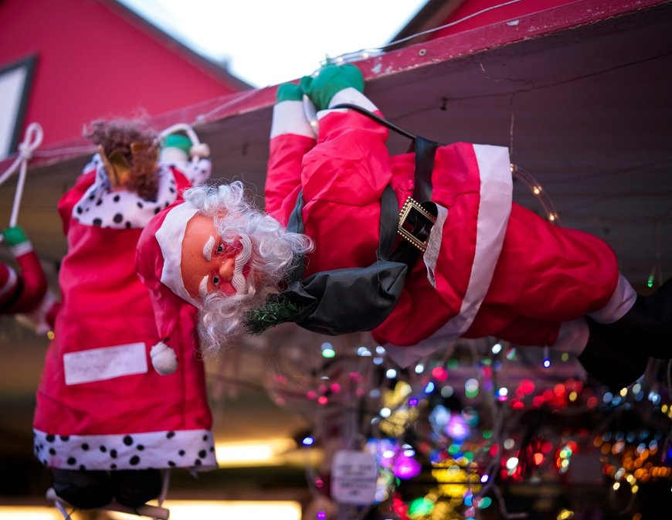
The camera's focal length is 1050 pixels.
Camera-to-santa's red hat at pixel x=164, y=276 range (centimeters)? Answer: I'd say 129 centimetres.
Measure the straight-line distance from the white label tag at pixel x=104, y=363 to the hanging santa claus figure at pixel x=117, y=340. Measure in centimeters. Answer: Around 4 centimetres.
what depth is the black shoe at pixel x=612, y=358 at
Measure in centimeters. Answer: 139 centimetres from the camera.
Give me the direct distance from the black shoe at pixel x=612, y=358 to the santa's red hat at pixel x=164, y=276. Measure in centimeters. Answer: I'd say 59 centimetres.
I need to know which of the point at x=356, y=137 and the point at x=561, y=387 is farther from the camera. Answer: The point at x=561, y=387, I'd say.
What's the depth of the white label tag at pixel x=104, y=363 in this frame (centimeters)? Answer: The white label tag at pixel x=104, y=363 sits about 147 centimetres away.
